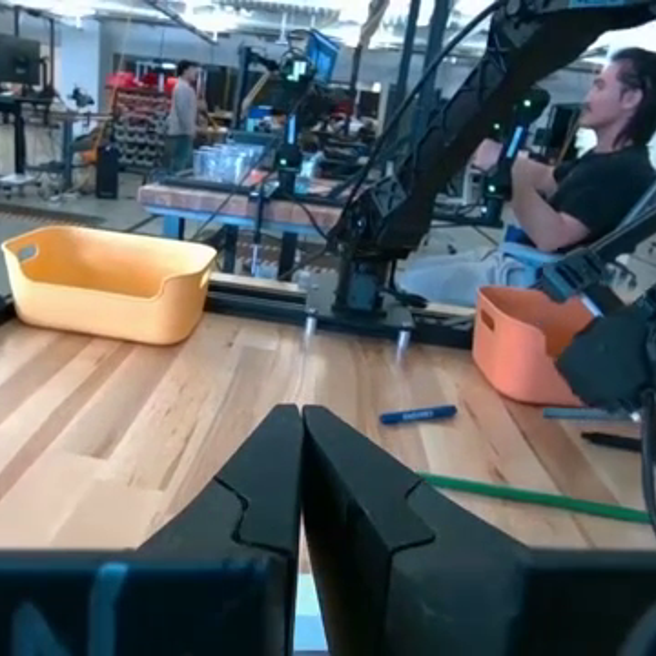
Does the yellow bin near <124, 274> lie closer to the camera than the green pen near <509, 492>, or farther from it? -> farther
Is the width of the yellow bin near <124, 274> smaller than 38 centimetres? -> yes
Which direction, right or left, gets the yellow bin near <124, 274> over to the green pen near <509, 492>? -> right
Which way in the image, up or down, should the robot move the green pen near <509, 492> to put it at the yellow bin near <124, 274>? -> up
